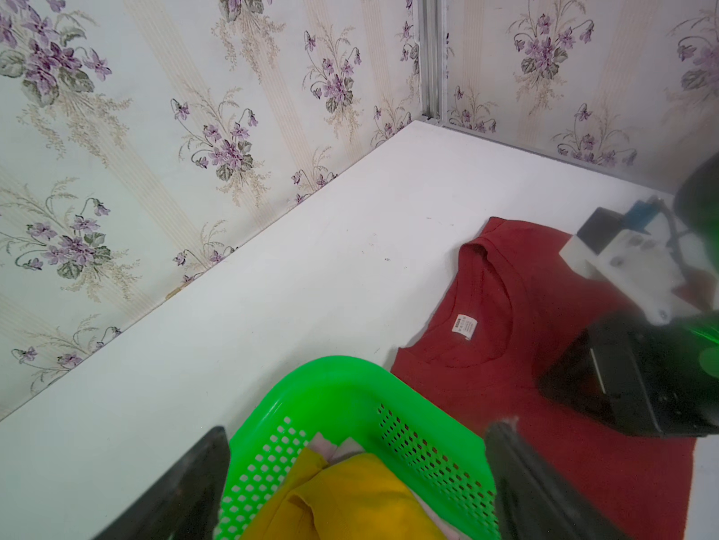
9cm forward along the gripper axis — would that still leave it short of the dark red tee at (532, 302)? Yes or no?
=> Yes
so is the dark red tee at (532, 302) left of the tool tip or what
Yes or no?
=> No
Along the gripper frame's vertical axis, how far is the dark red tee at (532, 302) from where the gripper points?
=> 9.3cm down
